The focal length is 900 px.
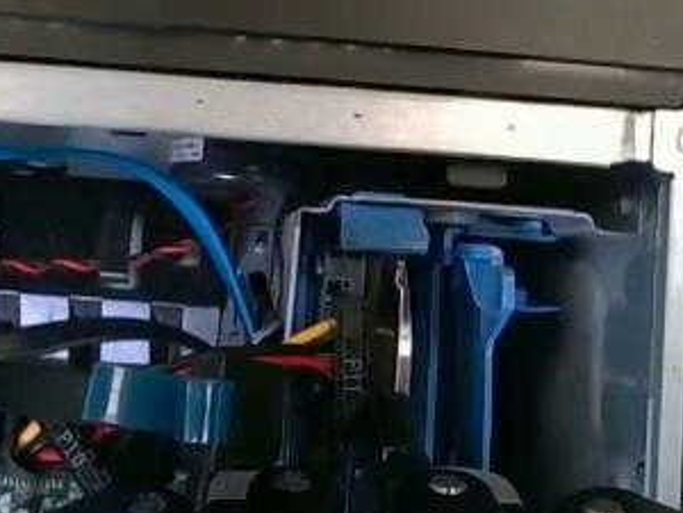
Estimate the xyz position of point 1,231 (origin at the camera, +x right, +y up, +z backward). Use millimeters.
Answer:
(-85, 6, -218)

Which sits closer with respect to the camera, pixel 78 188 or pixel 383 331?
pixel 383 331

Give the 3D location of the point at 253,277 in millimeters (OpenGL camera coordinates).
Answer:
(-22, -5, -226)

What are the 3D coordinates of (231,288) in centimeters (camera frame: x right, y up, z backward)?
(-2.7, -0.8, -22.0)

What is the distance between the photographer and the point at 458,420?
0.216m

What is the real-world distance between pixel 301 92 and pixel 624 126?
0.060m

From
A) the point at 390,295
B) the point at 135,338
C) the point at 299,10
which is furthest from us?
the point at 135,338

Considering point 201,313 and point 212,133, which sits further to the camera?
point 201,313

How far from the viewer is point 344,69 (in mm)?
161

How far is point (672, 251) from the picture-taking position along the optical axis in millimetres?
171

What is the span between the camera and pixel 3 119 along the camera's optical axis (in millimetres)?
155

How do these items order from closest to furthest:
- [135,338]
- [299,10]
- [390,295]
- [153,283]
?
[299,10] < [390,295] < [135,338] < [153,283]

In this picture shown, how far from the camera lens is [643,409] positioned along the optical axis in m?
0.187

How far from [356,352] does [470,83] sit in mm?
56

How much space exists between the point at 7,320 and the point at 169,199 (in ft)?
0.179

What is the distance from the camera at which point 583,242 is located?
0.212 m

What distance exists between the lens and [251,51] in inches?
6.28

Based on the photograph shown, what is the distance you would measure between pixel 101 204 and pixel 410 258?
3.07 inches

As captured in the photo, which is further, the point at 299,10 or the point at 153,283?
the point at 153,283

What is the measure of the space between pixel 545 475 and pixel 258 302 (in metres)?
0.082

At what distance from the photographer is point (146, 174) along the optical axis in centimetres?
20.2

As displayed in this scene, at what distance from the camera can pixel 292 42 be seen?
16.0 cm

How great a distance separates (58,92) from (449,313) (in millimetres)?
108
